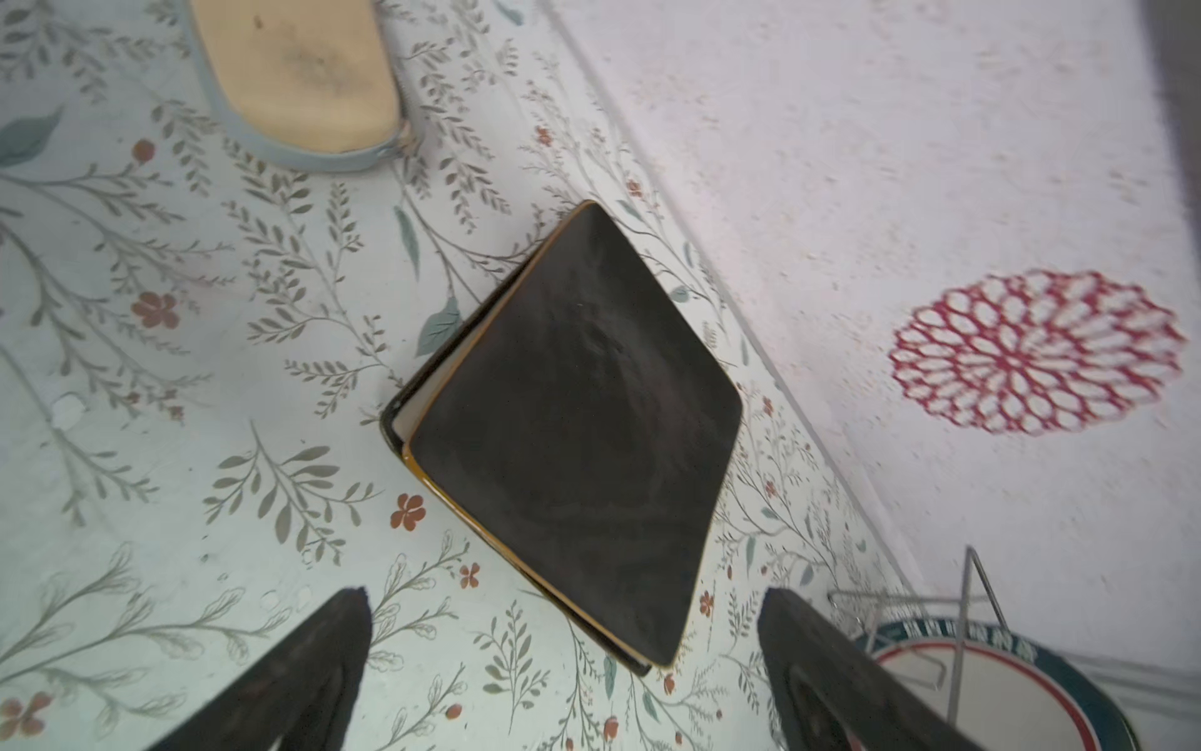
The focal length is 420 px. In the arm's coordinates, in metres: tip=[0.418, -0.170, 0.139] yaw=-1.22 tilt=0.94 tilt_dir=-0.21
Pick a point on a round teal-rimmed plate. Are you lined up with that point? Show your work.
Round teal-rimmed plate: at (1032, 705)
Where the gripper would land if it went straight down: (390, 559)
Gap right in the picture ≈ 0.389 m
Gap up in the picture ≈ -0.100 m
Picture right, in the arm's axes = (cos(yaw), sin(yaw)) = (cos(-1.22), sin(-1.22)) = (0.344, -0.939)
Picture up, in the arm's axes = (-sin(yaw), cos(yaw)) = (0.939, 0.344)
Move = gap right * picture right + gap up * picture up = 0.389 * (0.344, -0.939) + (-0.100) * (0.939, 0.344) = (0.040, -0.400) m
New position = tip + move = (0.418, -0.170) + (0.040, -0.400) = (0.458, -0.570) m
Length of the move = sqrt(0.040^2 + (-0.400)^2) = 0.402 m
Lined up (within 0.02 m)? 0.402 >= 0.02, so no
